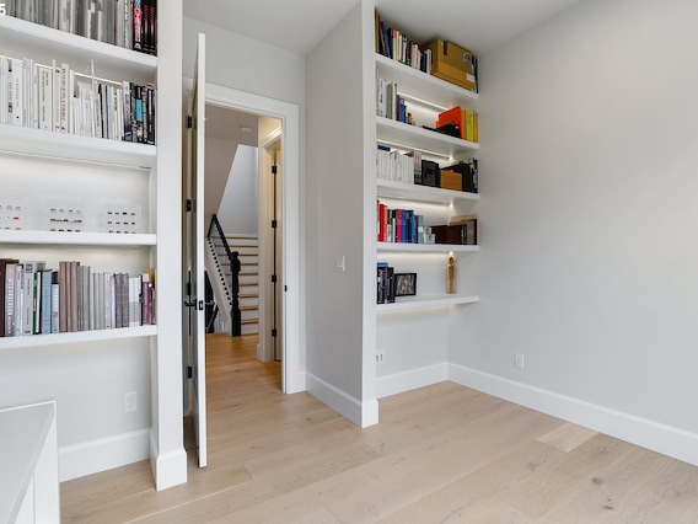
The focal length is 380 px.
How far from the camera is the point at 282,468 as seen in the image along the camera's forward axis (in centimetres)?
212

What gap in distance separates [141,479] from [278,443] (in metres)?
0.77

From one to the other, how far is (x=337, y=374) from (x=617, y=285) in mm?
2068

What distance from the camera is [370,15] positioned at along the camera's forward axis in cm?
269

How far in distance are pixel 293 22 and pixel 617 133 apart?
2444mm

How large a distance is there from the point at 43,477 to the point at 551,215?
319 centimetres

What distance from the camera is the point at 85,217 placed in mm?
1934

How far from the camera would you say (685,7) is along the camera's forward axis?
226 cm

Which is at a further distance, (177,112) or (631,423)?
(631,423)

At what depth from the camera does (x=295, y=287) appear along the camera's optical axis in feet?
11.0

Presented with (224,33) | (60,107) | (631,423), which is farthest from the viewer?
(224,33)

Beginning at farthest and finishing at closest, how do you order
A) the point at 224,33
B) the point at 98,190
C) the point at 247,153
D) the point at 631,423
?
1. the point at 247,153
2. the point at 224,33
3. the point at 631,423
4. the point at 98,190

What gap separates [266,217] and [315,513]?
3224 mm

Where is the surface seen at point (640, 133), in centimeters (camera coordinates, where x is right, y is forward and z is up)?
(186, 243, 82)

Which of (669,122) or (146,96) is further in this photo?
(669,122)

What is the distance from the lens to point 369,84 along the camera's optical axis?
270 cm

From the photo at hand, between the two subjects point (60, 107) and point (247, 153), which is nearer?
point (60, 107)

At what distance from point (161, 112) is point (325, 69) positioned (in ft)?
5.32

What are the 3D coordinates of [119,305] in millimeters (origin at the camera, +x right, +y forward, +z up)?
(-1158, 1878, -221)

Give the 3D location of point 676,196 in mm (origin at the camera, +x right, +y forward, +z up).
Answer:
(1965, 2292, 394)

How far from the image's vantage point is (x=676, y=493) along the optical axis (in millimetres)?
1925

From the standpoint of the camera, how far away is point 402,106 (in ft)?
9.95

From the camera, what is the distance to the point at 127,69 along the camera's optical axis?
195cm
